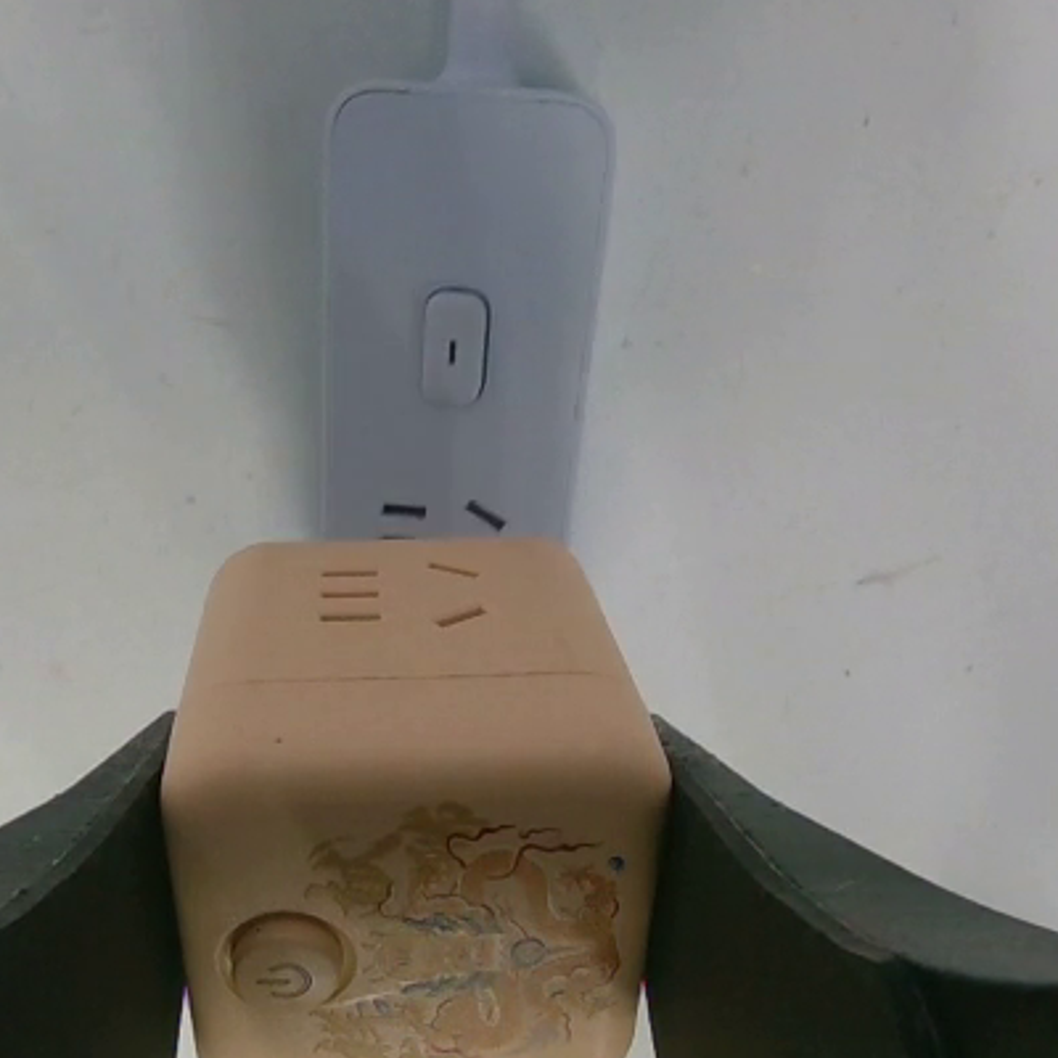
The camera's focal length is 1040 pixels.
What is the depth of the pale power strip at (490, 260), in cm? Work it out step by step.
Physical size ≈ 4.8 cm
Opposite edges: (325, 259), (598, 261)
Apparent size = sqrt((598 - 325)^2 + (261 - 259)^2) = 273 px
Depth = focal length * physical size / apparent size = 1040 * 4.8 / 273 = 18.3 cm
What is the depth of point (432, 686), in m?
0.12
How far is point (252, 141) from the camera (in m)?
0.18
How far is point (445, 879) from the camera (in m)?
0.12
